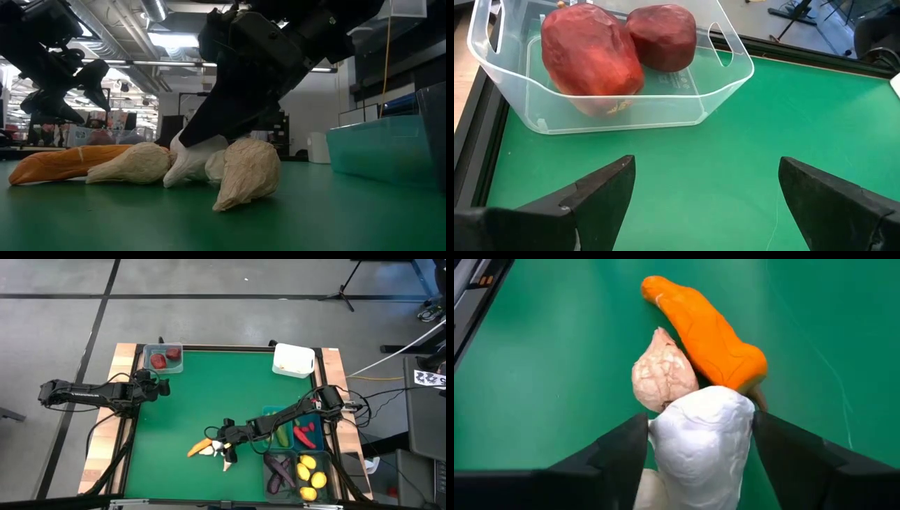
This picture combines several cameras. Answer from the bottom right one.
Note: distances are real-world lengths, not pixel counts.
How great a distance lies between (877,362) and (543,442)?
23.2 cm

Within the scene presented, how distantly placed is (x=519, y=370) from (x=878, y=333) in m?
0.279

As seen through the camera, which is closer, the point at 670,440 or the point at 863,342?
the point at 670,440

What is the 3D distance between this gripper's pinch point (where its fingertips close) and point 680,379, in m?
0.028

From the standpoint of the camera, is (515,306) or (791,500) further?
(515,306)

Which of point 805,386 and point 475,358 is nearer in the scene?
point 805,386

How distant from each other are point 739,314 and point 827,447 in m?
0.134

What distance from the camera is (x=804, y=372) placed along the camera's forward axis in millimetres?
149

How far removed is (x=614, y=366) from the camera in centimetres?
17.9

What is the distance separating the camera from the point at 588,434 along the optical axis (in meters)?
0.158

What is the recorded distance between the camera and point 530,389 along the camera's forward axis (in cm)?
18.6

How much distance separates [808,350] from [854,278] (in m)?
0.076

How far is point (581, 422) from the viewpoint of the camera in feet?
0.536

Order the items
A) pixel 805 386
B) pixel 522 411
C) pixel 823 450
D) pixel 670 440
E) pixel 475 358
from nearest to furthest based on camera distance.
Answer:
pixel 823 450, pixel 670 440, pixel 805 386, pixel 522 411, pixel 475 358

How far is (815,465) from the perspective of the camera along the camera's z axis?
0.211ft

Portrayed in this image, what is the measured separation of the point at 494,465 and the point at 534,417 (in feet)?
0.136

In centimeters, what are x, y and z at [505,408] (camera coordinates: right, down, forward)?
(-13.9, 1.8, 18.3)

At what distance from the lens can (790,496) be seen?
7.7 centimetres

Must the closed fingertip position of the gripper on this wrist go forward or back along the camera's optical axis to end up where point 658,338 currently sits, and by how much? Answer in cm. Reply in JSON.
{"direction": "forward", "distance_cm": 4.0}

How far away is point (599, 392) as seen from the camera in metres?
0.172

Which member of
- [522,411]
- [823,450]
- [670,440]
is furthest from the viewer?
[522,411]

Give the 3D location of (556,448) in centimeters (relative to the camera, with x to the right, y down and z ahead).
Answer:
(-8.4, 4.5, 15.8)

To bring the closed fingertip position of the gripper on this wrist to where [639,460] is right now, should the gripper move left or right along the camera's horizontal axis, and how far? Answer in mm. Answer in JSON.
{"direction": "left", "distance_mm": 25}

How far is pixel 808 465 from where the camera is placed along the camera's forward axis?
0.067m

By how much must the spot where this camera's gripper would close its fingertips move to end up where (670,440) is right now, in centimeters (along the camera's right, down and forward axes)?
(-1.3, 0.4, -1.6)

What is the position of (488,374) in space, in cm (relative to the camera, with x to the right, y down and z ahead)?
(-16.9, -1.0, 20.2)

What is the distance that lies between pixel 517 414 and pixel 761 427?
7.15 inches
